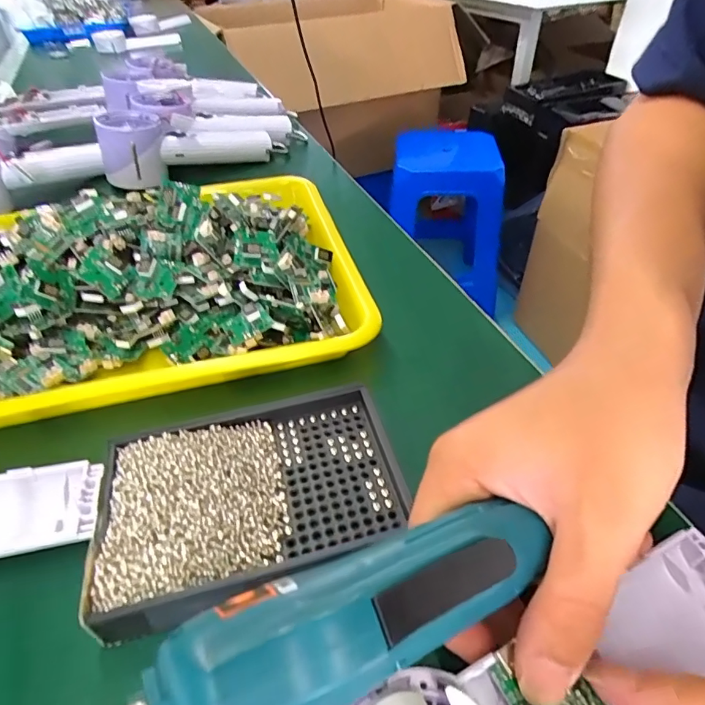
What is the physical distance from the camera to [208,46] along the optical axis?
38.83 inches

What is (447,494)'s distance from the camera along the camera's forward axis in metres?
0.177

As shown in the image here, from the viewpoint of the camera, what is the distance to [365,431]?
0.838 feet

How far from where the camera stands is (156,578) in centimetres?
19.4

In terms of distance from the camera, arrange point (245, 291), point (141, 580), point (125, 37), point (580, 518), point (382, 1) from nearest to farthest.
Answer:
point (580, 518), point (141, 580), point (245, 291), point (125, 37), point (382, 1)

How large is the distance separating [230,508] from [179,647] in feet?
0.343

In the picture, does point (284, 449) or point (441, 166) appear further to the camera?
point (441, 166)

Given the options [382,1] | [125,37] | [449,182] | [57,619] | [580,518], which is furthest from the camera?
[382,1]

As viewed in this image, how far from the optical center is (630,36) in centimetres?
128.9

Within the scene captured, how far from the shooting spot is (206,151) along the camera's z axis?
1.697 feet

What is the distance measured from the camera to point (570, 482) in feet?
0.536

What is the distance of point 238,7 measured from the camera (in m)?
1.380

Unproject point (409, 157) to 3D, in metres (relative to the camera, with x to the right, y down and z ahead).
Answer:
(0.153, -0.518, 1.275)

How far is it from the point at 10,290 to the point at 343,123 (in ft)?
4.015

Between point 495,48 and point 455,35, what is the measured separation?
976 millimetres

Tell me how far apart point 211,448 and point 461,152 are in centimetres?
123.2

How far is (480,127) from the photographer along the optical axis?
1.350 metres

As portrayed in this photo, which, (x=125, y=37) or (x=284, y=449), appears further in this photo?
(x=125, y=37)

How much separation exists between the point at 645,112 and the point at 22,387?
15.65 inches

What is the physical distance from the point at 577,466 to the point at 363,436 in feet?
0.372

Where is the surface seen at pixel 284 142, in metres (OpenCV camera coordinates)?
(-0.083, -0.254, 0.579)

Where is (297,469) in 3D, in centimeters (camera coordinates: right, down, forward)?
(-2.8, 5.8, 23.9)

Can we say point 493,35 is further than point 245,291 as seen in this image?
Yes
